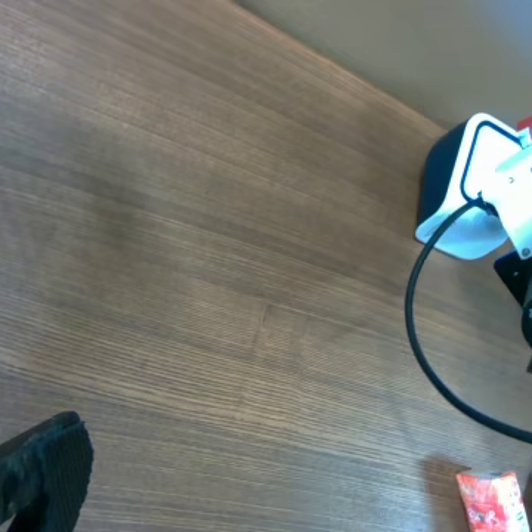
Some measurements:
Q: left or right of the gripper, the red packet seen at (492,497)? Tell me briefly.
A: Going by the photo, right.
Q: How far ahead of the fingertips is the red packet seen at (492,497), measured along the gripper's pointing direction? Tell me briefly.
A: Approx. 8.0 in.
